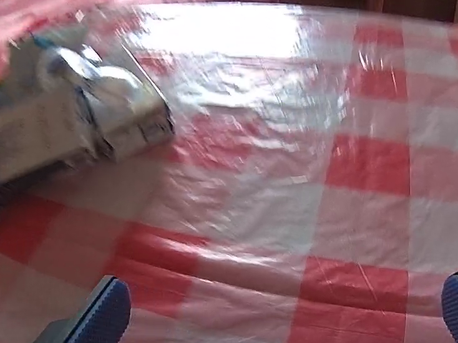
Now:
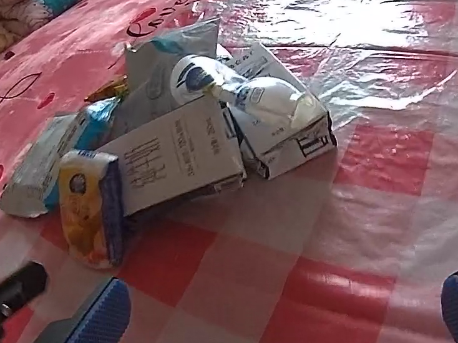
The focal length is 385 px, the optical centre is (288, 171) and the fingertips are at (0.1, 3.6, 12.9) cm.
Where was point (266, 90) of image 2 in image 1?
[114, 79]
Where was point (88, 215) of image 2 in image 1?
out of view
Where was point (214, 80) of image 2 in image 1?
[74, 69]
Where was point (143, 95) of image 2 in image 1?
[18, 84]
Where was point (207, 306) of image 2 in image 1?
[52, 264]
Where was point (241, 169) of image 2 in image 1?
[88, 146]
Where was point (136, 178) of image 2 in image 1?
[4, 152]
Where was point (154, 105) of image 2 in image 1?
[26, 92]
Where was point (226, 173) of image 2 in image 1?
[74, 147]
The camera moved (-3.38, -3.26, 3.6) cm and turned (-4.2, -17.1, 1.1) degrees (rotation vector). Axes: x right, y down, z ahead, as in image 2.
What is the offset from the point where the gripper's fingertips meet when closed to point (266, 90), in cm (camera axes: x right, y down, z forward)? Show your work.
Same point in image 1: (114, 79)
Lens distortion: too large to triangulate
Estimated depth ≈ 21.3 cm
Right of the camera = (x − centre x) × depth ÷ focal length = (266 − 288) × 21.3 ÷ 385 = -1.2 cm
Down from the camera = (y − centre y) × depth ÷ focal length = (90 − 171) × 21.3 ÷ 385 = -4.5 cm
From the fingertips = (right, down, depth) − fingertips = (-1.2, -4.5, 21.3) − (0.1, 3.6, 12.9) = (-1.3, -8.1, 8.4) cm
Between the fingers? no
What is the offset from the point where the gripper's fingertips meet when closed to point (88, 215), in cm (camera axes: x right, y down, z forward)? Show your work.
Same point in image 1: out of view, so can't triangulate
Estimated depth ≈ 22.9 cm
Right of the camera ≈ -13.3 cm
Down from the camera ≈ 2.9 cm
From the fingertips = (right, down, depth) − fingertips = (-13.3, 2.9, 22.9) − (0.1, 3.6, 12.9) = (-13.4, -0.7, 10.0) cm
Between the fingers? no
